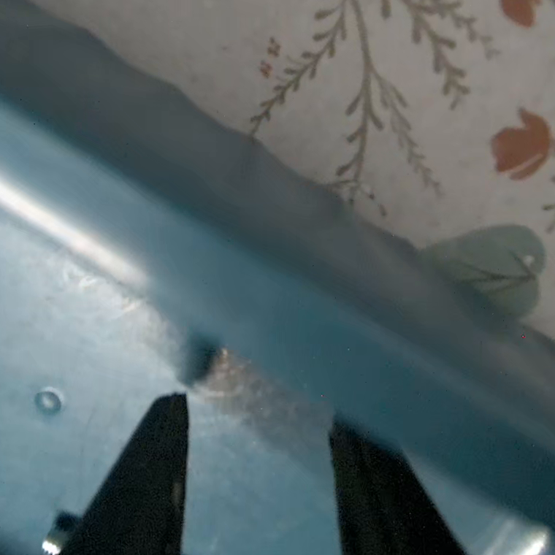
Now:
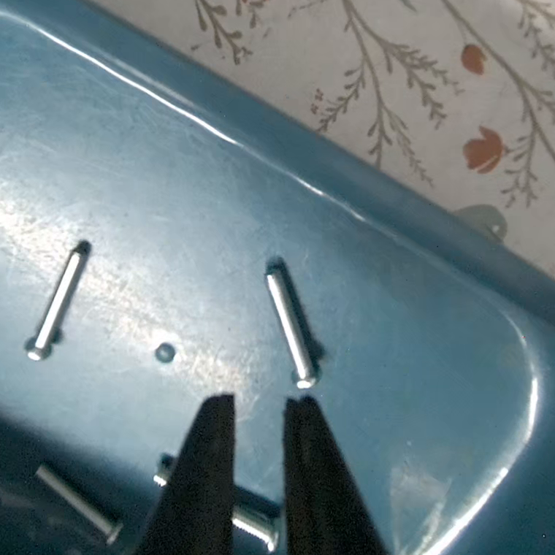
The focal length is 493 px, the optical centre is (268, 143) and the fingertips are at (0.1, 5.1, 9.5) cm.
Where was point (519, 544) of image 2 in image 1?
out of view
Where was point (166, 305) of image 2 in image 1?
[46, 345]
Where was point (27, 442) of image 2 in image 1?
out of view
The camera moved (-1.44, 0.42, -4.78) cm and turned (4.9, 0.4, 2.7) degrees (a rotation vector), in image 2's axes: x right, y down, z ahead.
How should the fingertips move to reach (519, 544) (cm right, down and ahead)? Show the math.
Match in image 1: out of view, so can't triangulate
Depth ≈ 14.3 cm
Right of the camera ≈ 7.3 cm
Down from the camera ≈ 10.9 cm
From the fingertips = (right, down, depth) - fingertips = (7.3, 10.9, 14.3) - (0.1, 5.1, 9.5) = (7.2, 5.8, 4.8) cm
Is that point where the fingertips would close? no
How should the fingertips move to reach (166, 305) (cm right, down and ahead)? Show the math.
Match in image 1: (46, 345)
Lens distortion: small
With the camera's turn undone = (46, 345) rotated by (-4.9, -0.4, -2.7) degrees = (44, 408)
Disparity in x = 44 - 166 = -122 px
Pixels from centre = 44 - 268 = -224 px
Depth = (focal length * move right - pixels from centre * move ahead) / disparity = (493 * (-1.44) - (-224) * (-4.78)) / (-122) = (-709.92 - 1070.72) / (-122) = -1780.64 / (-122) = 14.6 cm
Right of the camera ≈ -3.0 cm
Down from the camera ≈ 4.5 cm
From the fingertips = (right, down, depth) - fingertips = (-3.0, 4.5, 14.6) - (0.1, 5.1, 9.5) = (-3.1, -0.6, 5.1) cm
Is that point where the fingertips would close? no
